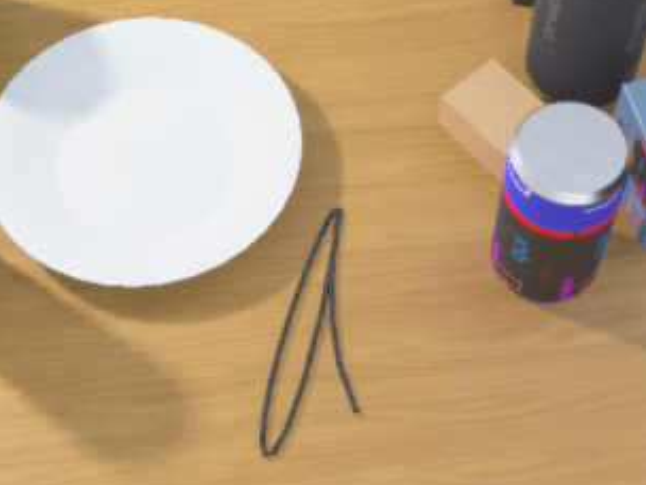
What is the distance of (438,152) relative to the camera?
890mm

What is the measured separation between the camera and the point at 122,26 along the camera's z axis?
91.5 centimetres

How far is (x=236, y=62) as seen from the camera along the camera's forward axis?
90.4 centimetres

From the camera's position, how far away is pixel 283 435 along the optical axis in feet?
2.602

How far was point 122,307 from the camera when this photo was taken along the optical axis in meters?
0.839

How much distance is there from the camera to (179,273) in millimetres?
825

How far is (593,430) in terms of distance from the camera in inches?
31.29

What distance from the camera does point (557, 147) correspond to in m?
0.745

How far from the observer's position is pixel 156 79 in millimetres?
913
